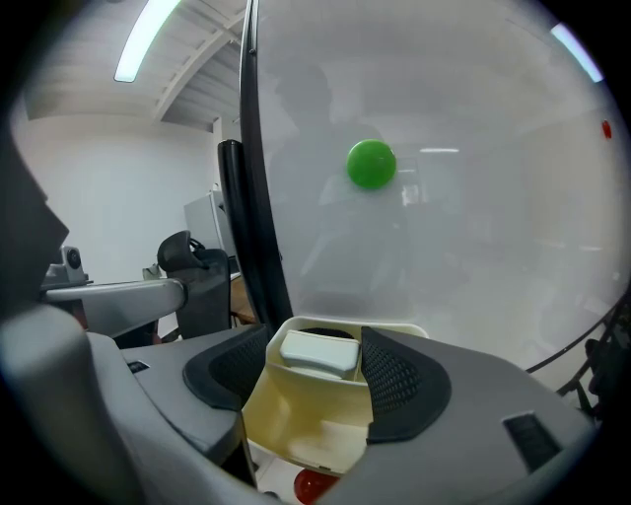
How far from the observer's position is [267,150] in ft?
0.342

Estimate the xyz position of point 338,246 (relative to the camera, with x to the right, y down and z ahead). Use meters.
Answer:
(0.016, -0.003, 0.110)

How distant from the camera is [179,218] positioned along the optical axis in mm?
1520

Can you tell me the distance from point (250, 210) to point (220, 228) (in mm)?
1781

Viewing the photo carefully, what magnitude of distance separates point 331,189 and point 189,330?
961 millimetres

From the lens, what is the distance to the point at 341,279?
0.118 meters

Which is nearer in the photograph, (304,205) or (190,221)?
(304,205)

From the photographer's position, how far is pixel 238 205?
0.373 feet

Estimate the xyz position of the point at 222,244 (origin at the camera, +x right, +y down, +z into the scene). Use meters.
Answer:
(-1.101, -0.076, 1.573)

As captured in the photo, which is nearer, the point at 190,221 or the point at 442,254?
the point at 442,254

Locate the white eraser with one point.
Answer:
[318, 352]

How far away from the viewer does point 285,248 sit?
0.403 ft

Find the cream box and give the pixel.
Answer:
[301, 418]

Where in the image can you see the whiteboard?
(463,256)

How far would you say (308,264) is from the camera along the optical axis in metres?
0.122

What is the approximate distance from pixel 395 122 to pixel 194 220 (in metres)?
2.175

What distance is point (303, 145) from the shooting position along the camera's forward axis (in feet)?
0.316

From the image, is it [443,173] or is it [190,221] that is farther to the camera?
[190,221]

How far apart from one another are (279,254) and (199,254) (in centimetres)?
67.8

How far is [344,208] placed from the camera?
0.100 m
